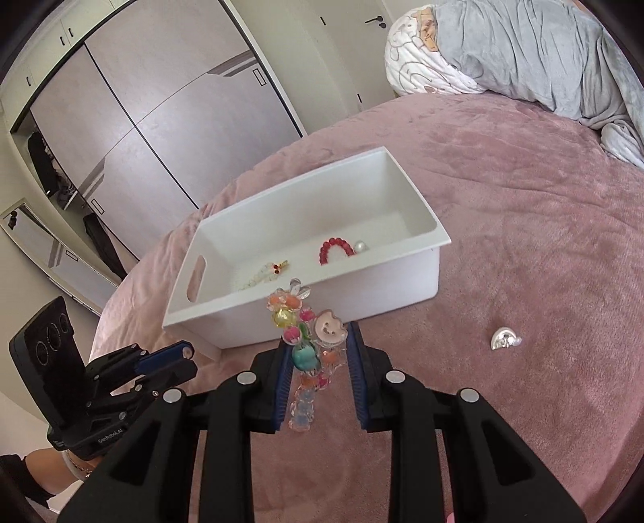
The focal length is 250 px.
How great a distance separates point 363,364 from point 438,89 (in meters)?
0.904

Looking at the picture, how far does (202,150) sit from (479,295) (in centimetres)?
171.8

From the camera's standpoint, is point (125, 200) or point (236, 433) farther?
point (125, 200)

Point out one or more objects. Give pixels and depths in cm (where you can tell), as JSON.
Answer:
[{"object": "silver earring", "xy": [503, 340], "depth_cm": 16.3}, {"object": "colourful charm bracelet", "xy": [310, 350]}]

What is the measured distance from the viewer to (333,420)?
186 mm

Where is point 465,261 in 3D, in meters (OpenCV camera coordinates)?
(0.159, -0.007, 0.240)

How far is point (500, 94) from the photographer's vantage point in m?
0.502

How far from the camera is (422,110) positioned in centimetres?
54.1

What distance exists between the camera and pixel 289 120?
152.8cm

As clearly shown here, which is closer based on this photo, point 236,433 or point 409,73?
point 236,433

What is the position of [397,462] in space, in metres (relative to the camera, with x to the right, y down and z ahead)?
(0.019, 0.048, 0.045)

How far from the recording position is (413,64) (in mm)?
572

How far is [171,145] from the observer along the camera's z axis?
4.143 feet

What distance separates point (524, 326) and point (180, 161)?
5.935 ft

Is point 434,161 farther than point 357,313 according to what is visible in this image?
Yes

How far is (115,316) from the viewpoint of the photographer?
483mm

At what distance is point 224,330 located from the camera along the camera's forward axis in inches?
9.87

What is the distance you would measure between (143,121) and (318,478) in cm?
185.2
